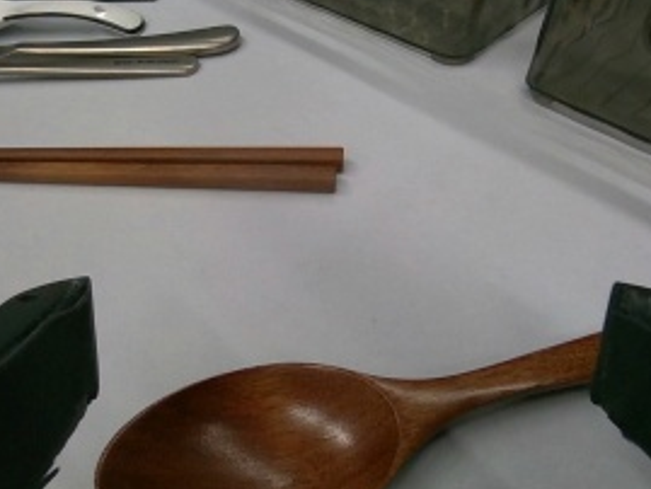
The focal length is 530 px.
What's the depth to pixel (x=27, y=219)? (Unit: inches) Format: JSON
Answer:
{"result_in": 6.9}
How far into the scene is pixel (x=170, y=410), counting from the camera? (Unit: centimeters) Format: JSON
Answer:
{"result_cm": 11.5}
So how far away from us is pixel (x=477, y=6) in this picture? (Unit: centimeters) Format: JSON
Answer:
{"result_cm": 20.8}
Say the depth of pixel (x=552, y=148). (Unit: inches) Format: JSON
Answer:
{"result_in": 7.3}
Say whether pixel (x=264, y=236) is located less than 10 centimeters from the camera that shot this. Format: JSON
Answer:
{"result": false}
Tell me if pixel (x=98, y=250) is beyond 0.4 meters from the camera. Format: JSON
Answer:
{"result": false}
